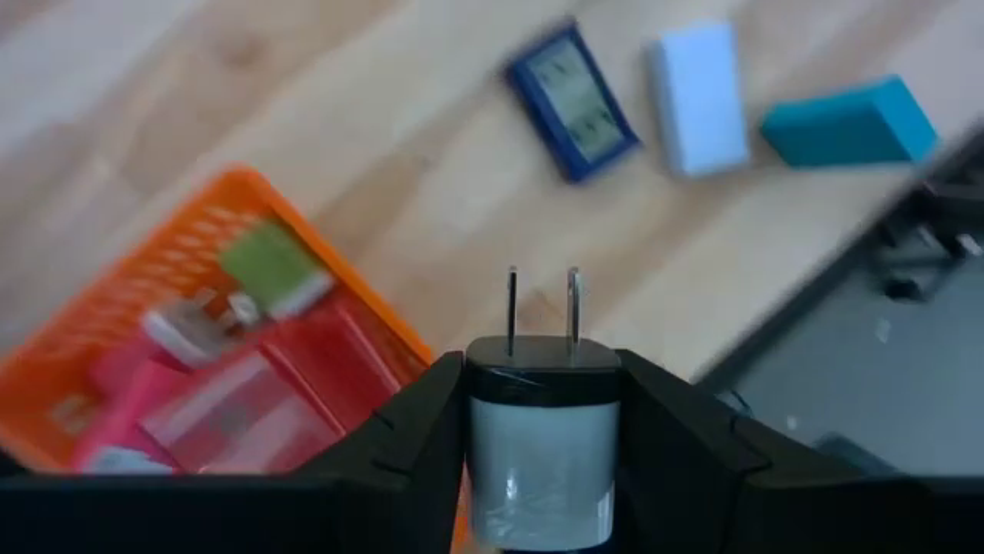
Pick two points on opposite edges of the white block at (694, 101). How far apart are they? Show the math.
Real span: about 3.7 cm
Endpoints: (657, 106), (740, 95)
Span in pixels = sqrt((740 - 657)^2 + (106 - 95)^2) = 84 px
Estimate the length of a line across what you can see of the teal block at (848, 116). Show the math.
Real span: about 3.1 cm
Endpoints: (847, 91), (851, 163)
Span in pixels = sqrt((851 - 847)^2 + (163 - 91)^2) = 72 px
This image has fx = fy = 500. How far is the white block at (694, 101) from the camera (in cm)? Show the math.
Depth = focal length * real span / span in pixels = 500 * 3.7 / 84 = 22.0 cm
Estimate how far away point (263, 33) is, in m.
0.19
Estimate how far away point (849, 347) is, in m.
0.27
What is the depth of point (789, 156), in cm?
24.0
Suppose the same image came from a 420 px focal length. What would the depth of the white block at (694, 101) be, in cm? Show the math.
Depth = focal length * real span / span in pixels = 420 * 3.7 / 84 = 18.5 cm
